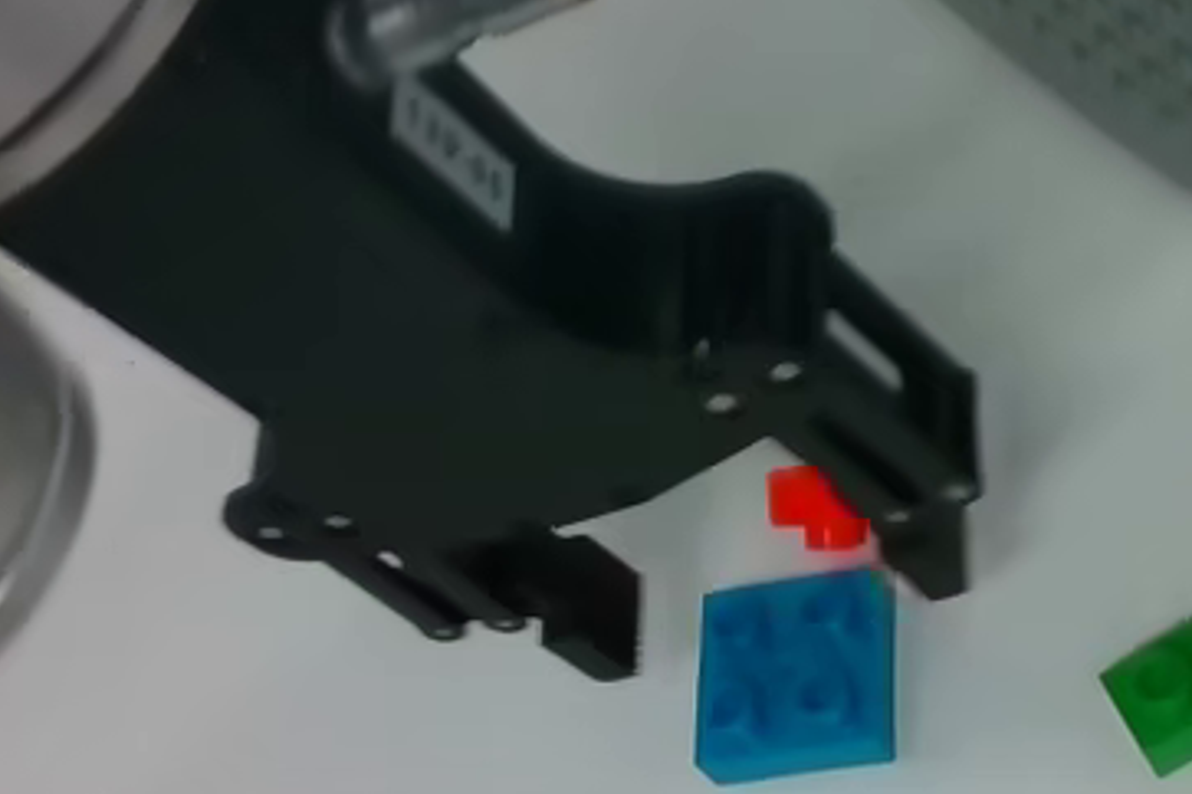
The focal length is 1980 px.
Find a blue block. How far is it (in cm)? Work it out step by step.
Pixel: (799, 654)
Endpoints: (796, 582), (796, 772)
Span in pixels = 772 − 582 = 190 px
True span ≈ 3.2 cm
Depth = focal length × true span / span in pixels = 1980 × 3.2 / 190 = 33.3 cm
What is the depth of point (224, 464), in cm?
40.5
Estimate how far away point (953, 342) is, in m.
0.343
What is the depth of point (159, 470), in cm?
41.3
